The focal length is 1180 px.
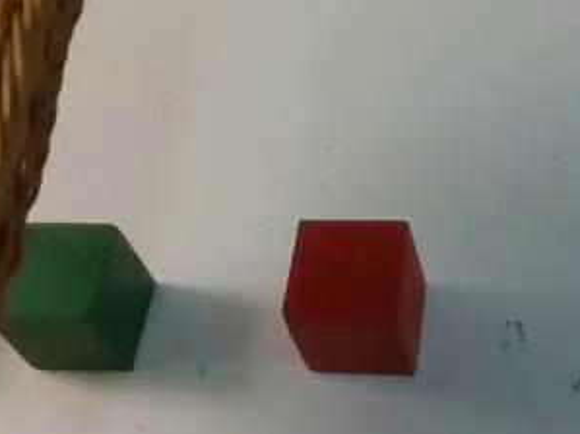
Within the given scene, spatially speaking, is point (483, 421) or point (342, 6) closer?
point (483, 421)

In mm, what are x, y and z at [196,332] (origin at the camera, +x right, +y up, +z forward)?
(-43, -54, 558)

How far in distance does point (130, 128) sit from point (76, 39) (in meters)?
0.082

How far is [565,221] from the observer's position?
1.791 feet

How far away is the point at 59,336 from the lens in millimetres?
529

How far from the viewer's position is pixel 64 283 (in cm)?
52.5

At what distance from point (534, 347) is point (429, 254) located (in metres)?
0.072

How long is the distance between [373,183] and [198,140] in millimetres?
101

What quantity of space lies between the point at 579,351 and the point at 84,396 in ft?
0.740

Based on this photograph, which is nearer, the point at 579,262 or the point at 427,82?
the point at 579,262

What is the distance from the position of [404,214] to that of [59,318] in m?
0.168

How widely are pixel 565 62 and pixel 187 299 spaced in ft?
0.745

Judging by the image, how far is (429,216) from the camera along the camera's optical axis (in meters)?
0.567

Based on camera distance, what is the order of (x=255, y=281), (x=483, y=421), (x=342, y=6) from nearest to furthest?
(x=483, y=421) → (x=255, y=281) → (x=342, y=6)

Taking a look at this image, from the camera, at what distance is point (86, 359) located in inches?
21.55

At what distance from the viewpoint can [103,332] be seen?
20.75 inches

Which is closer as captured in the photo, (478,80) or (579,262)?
(579,262)

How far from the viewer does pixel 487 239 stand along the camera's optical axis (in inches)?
21.68

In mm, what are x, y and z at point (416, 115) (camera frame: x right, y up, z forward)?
(65, 53, 607)

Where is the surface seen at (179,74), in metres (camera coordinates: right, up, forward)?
(-0.060, 0.078, 0.662)

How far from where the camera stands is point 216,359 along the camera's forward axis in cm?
54.6

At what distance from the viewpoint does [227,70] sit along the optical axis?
2.152 ft

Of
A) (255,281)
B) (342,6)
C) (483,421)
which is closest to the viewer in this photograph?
(483,421)
